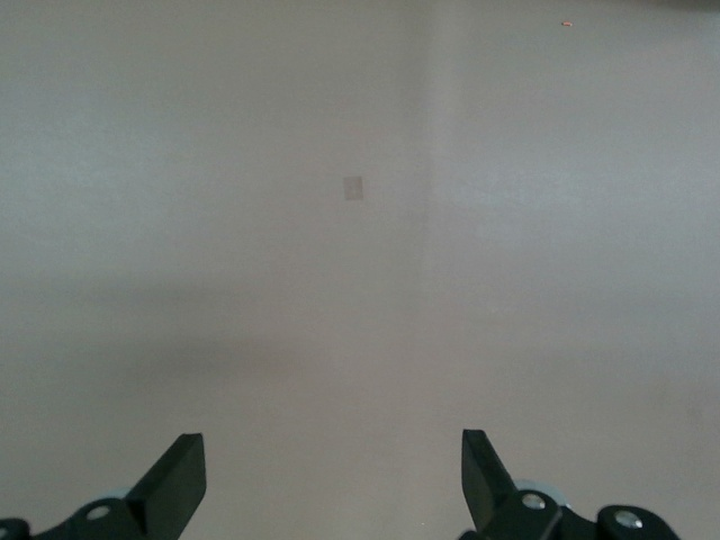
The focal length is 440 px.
What distance is the spot at pixel column 542, row 362 from the camera at? (Unit: millimeters) Just the number. -> 593
How far back from the lens is the spot at pixel column 260, row 428? (Unit: millimeters) Just the number. -> 584
From where this photo was taken, how far away is the spot at pixel column 188, row 30? (Unit: millimeters) Just the number. -> 525
depth from camera for the spot at pixel column 384, row 264
(Unit: millimeters) Just the number. -> 568
